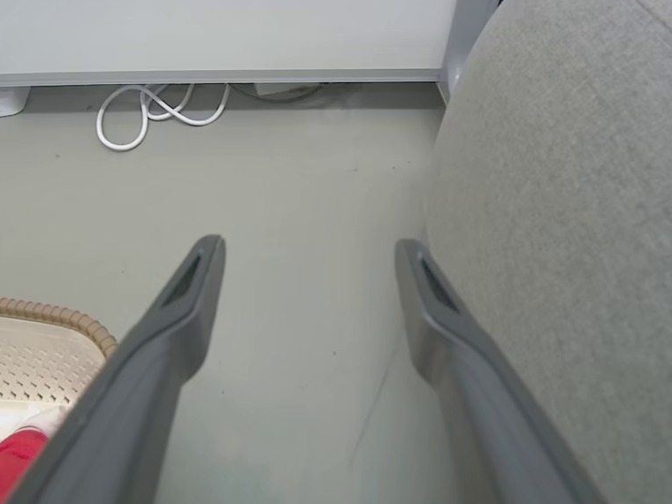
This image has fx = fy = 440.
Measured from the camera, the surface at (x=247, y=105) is 66 centimeters away.
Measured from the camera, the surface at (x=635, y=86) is 16 centimeters away.
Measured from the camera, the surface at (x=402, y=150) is 62 centimeters away.
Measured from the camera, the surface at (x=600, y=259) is 15 centimeters away.
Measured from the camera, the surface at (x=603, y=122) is 16 centimeters away.
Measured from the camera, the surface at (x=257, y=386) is 41 centimeters away.
